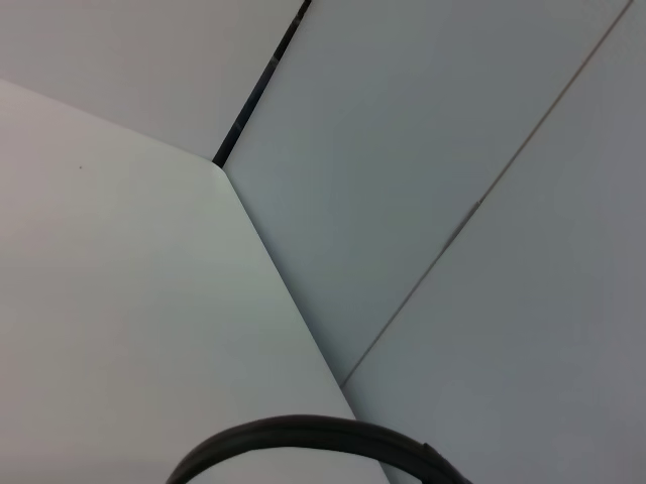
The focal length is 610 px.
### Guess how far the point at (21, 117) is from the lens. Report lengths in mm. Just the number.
622

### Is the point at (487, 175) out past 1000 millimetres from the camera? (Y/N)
N

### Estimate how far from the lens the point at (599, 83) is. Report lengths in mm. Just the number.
425

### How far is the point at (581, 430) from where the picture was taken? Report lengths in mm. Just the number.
384

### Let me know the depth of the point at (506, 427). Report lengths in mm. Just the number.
424

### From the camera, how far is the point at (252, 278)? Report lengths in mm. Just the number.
618

